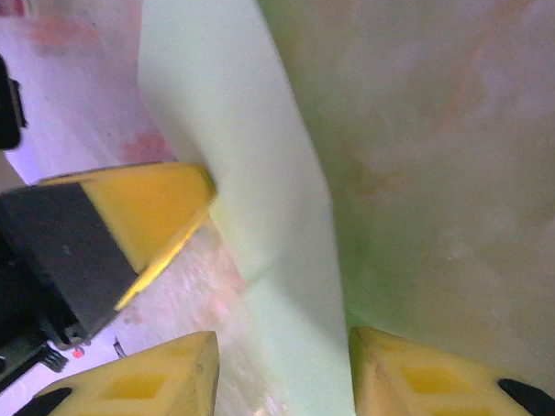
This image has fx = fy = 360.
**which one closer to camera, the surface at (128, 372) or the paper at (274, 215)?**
The surface at (128, 372)

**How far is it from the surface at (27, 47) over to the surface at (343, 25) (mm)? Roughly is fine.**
350 mm

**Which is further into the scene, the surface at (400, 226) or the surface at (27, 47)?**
The surface at (27, 47)

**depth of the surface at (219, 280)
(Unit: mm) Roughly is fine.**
180 mm

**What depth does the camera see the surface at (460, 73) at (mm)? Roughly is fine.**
63 mm

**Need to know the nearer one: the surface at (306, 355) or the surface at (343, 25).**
The surface at (343, 25)

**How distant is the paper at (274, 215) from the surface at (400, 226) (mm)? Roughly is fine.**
48 mm

